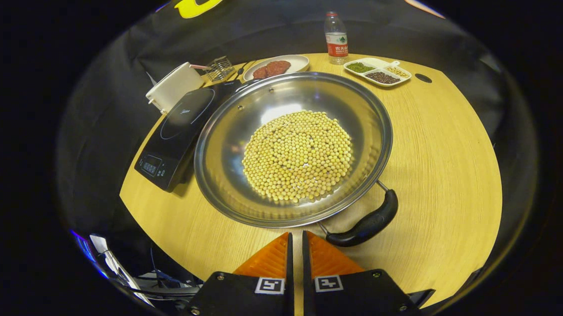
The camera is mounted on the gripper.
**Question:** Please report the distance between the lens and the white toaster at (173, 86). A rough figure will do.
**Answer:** That's 426mm.

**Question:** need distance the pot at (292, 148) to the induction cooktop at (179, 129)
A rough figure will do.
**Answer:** Roughly 271mm.

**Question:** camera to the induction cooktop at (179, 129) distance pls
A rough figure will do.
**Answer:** 314mm from the camera.

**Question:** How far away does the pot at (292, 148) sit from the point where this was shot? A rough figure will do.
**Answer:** It's about 239mm away.

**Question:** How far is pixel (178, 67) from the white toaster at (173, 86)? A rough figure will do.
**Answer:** They're about 106mm apart.

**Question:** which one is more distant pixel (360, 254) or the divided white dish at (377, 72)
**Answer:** The more distant is the divided white dish at (377, 72).

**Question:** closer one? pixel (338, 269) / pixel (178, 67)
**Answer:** Pixel (338, 269) is closer to the camera.

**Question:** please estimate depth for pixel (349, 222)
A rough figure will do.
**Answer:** Its depth is about 172mm.

